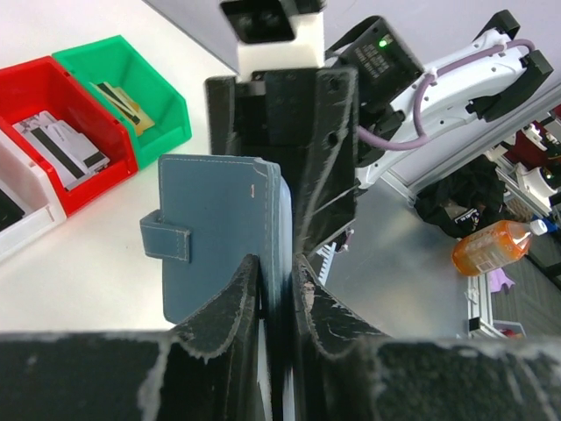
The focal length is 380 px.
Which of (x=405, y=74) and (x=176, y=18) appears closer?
(x=405, y=74)

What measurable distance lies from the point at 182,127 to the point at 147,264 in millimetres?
225

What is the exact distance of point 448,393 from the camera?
0.102 ft

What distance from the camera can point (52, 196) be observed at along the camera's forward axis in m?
0.43

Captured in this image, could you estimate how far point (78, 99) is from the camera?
49.7 cm

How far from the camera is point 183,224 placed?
0.17 m

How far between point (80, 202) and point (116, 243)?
70 millimetres

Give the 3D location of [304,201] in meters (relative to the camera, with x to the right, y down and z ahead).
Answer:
(0.013, -0.005, 0.213)

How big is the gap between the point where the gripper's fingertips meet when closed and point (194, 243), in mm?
45

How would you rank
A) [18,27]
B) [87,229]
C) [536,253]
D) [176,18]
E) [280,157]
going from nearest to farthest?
[280,157]
[87,229]
[18,27]
[176,18]
[536,253]

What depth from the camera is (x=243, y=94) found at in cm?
25.1

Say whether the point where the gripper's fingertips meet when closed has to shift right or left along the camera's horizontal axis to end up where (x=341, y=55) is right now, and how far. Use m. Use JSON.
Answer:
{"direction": "right", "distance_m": 0.050}

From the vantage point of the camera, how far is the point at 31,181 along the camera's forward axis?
16.67 inches

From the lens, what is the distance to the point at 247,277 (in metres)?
0.11

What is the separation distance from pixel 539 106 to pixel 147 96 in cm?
73.9

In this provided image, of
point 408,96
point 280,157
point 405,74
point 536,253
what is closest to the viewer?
point 280,157

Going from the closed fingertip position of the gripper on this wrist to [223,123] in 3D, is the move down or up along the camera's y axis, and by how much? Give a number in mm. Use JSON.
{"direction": "up", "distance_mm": 75}

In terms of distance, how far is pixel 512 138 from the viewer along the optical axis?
130.0 cm

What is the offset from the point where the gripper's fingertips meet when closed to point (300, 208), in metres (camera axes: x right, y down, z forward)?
(0.013, -0.020, 0.064)

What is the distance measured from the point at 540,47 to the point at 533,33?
0.105 ft

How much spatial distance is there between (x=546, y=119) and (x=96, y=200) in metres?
0.97

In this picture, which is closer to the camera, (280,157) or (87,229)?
(280,157)

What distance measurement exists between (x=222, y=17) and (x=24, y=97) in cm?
46.9

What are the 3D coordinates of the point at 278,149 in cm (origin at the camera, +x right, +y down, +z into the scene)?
(-0.2, -4.1, 25.5)

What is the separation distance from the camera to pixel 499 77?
1.376 feet

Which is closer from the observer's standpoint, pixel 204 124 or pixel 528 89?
pixel 528 89

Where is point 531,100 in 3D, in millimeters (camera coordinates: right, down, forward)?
(500, -219, 748)
